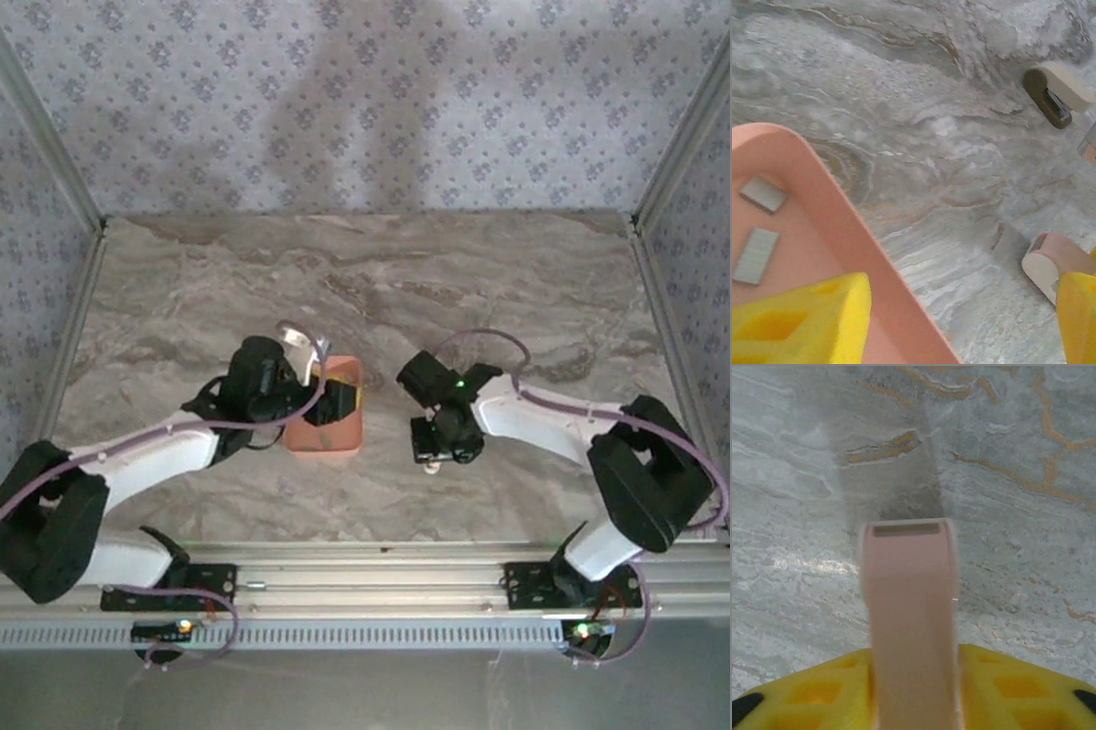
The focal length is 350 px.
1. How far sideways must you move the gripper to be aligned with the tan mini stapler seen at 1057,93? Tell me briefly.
Estimate: 8.8 centimeters to the right.
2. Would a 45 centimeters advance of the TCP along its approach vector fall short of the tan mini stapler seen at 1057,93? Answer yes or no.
No
